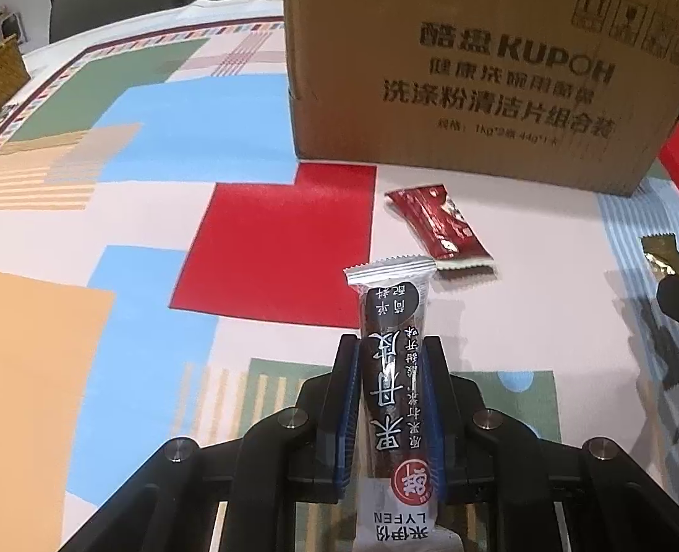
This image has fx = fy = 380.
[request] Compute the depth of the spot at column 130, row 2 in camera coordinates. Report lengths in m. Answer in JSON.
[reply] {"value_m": 0.561}
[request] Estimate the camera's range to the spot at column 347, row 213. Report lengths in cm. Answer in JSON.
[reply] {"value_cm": 20.2}
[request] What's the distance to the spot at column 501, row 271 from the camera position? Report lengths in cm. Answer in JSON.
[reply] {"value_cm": 17.8}
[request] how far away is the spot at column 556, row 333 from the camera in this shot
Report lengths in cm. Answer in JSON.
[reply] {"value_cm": 15.6}
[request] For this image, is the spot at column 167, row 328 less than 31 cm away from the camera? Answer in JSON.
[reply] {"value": true}
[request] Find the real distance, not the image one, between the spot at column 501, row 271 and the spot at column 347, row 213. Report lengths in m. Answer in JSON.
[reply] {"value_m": 0.086}
